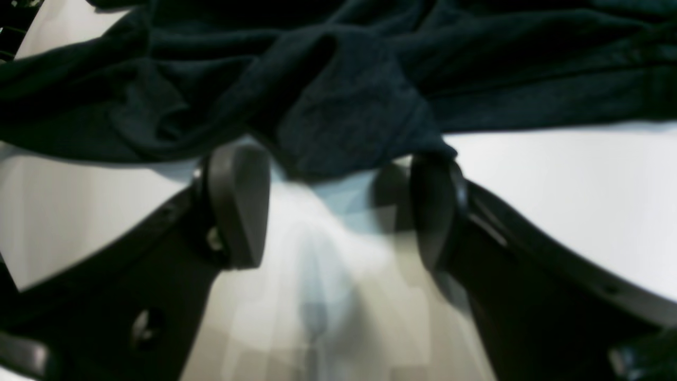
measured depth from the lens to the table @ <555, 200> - 0.107 m
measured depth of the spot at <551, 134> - 0.114 m
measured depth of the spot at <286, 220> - 0.145 m
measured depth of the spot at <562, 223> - 0.104 m
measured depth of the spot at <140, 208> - 0.195 m
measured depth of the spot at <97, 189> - 0.219 m
